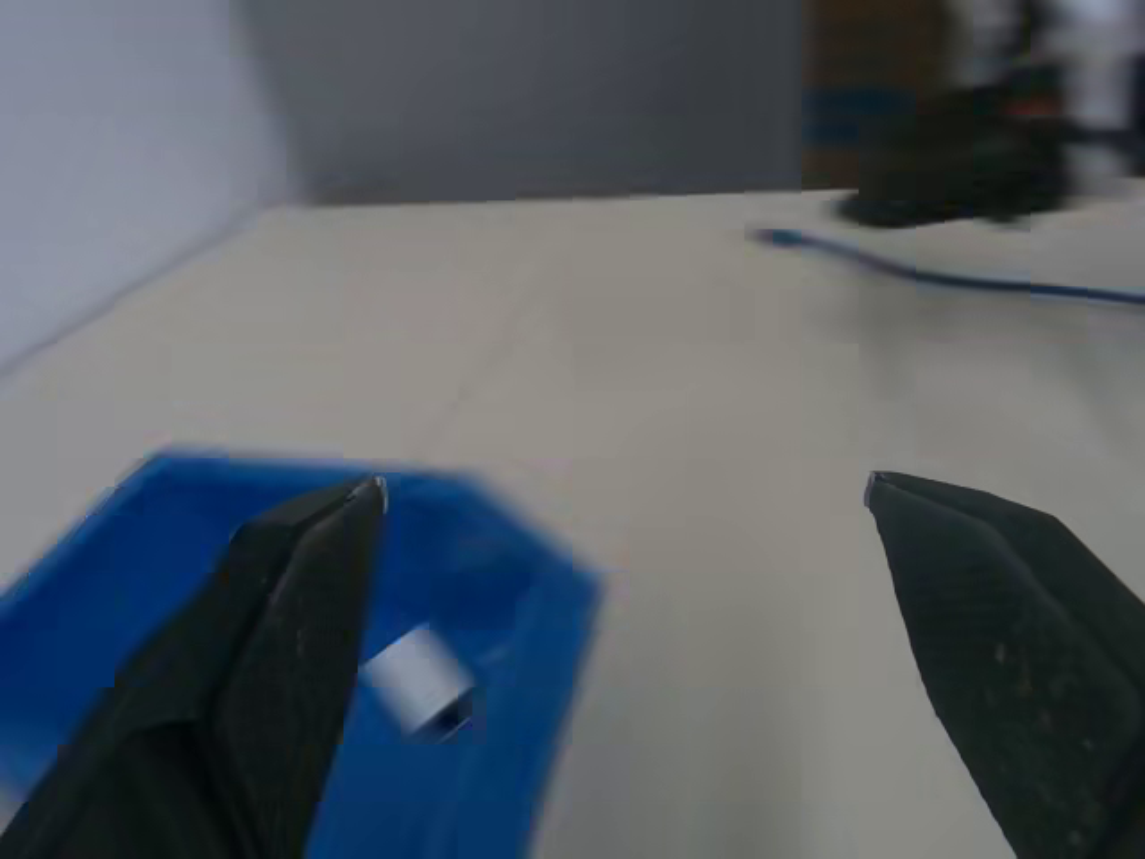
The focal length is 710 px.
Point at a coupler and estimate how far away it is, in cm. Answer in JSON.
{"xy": [421, 675], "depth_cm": 24.3}
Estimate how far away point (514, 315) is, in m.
0.516
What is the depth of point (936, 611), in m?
0.084
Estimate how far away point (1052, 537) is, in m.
0.071
